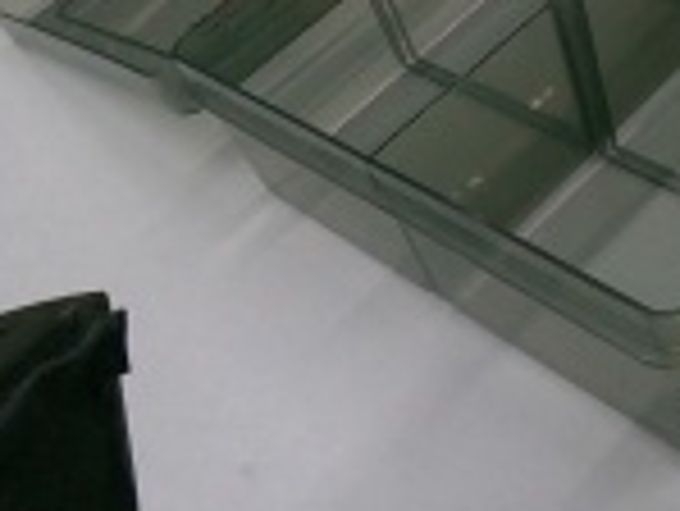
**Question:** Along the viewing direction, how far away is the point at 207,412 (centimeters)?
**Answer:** Approximately 20.1 cm.

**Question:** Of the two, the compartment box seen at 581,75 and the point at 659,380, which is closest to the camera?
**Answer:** The point at 659,380.

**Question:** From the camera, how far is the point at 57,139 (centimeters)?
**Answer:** Approximately 28.7 cm.

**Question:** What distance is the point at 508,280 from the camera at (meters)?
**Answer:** Approximately 0.146 m.

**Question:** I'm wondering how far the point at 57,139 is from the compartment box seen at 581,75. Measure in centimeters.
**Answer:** Approximately 15.5 cm.

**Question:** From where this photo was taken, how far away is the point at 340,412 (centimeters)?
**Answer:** Approximately 18.7 cm.

